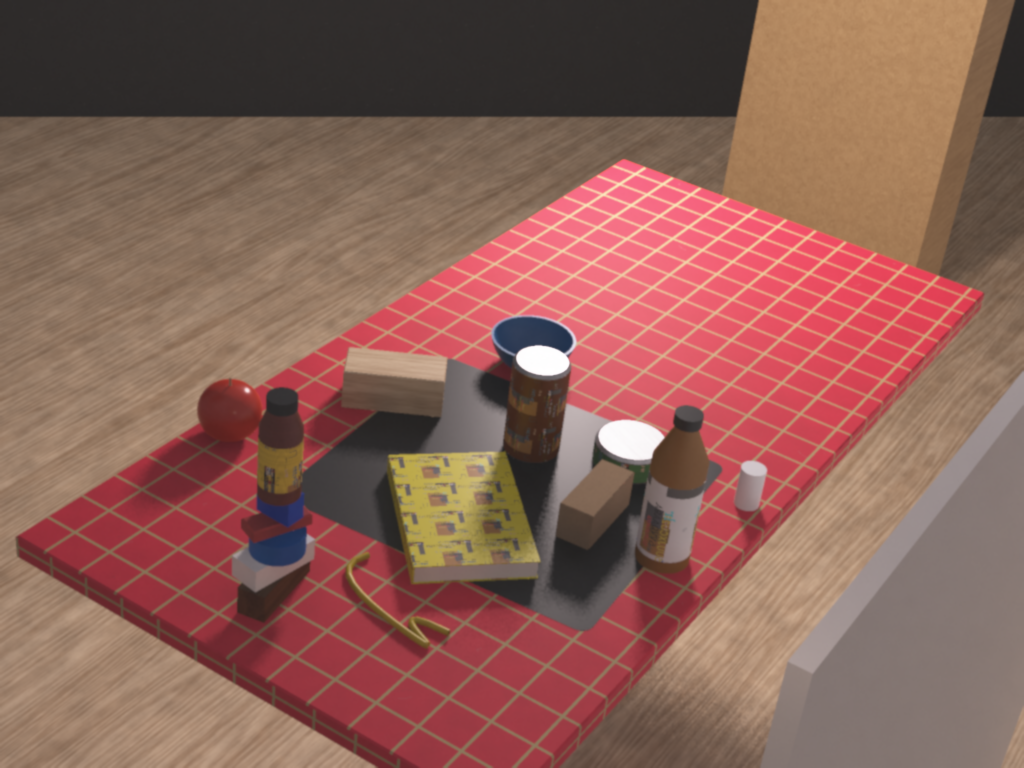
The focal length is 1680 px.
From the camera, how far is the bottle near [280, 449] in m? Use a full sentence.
The distance from the camera to the bottle near [280, 449] is 1.57 metres.
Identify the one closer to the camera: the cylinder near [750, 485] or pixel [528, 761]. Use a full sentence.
Of the cylinder near [750, 485] and pixel [528, 761], the lower depth value goes to pixel [528, 761].
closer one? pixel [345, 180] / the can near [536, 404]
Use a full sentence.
Of the can near [536, 404] and pixel [345, 180], the one nearer the lens is the can near [536, 404].
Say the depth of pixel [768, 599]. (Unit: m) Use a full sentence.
From where the picture was taken, pixel [768, 599] is about 3.09 metres away.
